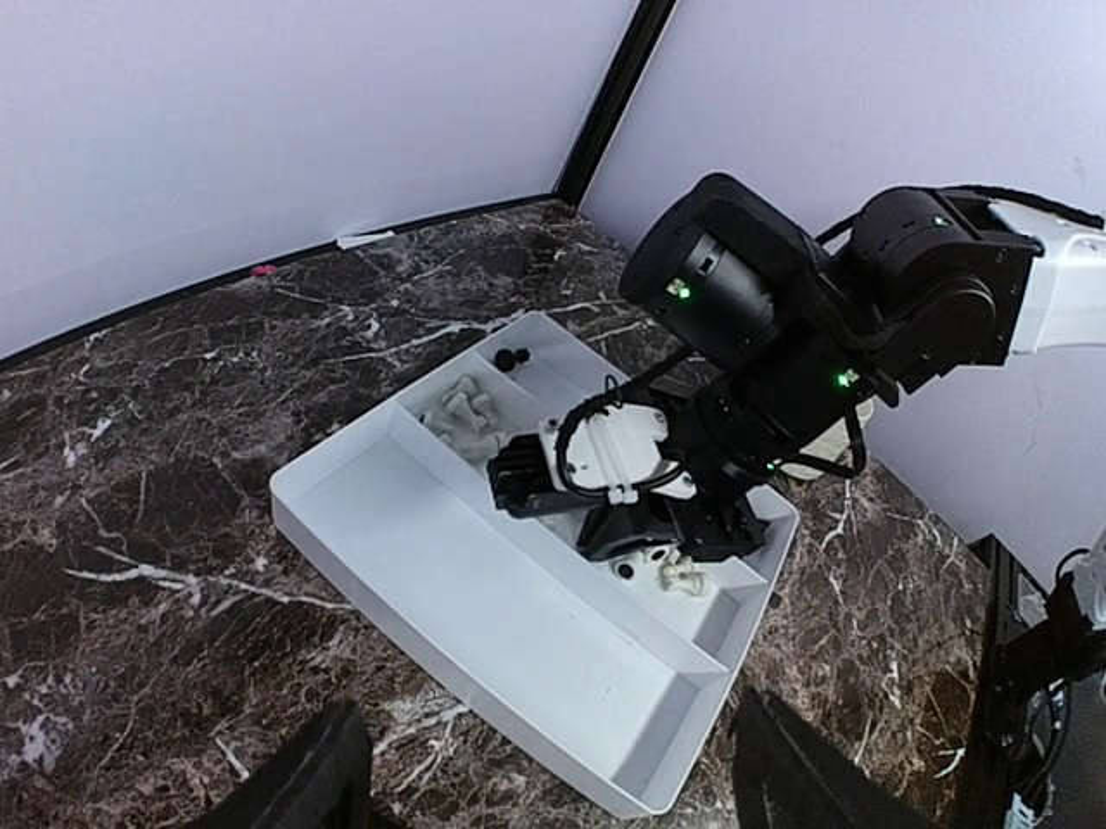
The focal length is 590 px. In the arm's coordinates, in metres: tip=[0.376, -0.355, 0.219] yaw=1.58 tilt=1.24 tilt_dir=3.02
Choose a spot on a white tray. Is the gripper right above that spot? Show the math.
White tray: at (605, 672)
Going straight down, the gripper lands at: (396, 825)
Offset right in the picture ≈ 0.110 m
Offset up in the picture ≈ 0.097 m
Picture right, in the arm's axes = (cos(yaw), sin(yaw)) = (cos(1.58), sin(1.58)) = (-0.009, 1.000)
Picture up, in the arm's axes = (-sin(yaw), cos(yaw)) = (-1.000, -0.009)
Move = offset right × picture right + offset up × picture up = 0.110 × (-0.009, 1.000) + 0.097 × (-1.000, -0.009) = (-0.098, 0.109) m
Goal = tip + move = (0.376, -0.355) + (-0.098, 0.109) = (0.278, -0.246) m
Length of the move = √((-0.098)² + 0.109²) = 0.147 m
Lined up (within 0.02 m)? 0.147 ≥ 0.02, so no
